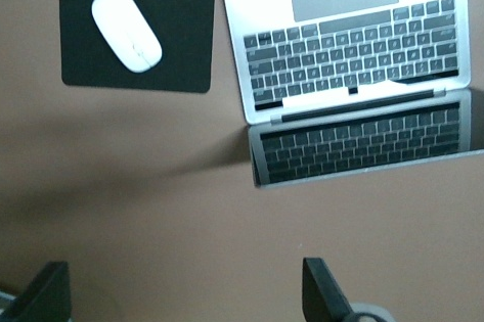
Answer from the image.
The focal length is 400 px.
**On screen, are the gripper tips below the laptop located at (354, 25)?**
Yes.

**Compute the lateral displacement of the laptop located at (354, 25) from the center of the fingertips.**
For the laptop located at (354, 25): 19.2 cm to the right.

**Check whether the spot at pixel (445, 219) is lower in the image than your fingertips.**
No.

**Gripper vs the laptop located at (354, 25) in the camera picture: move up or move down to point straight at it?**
Up, as the camera sees it.

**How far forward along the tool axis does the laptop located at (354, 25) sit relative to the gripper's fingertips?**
Approximately 36.0 cm.

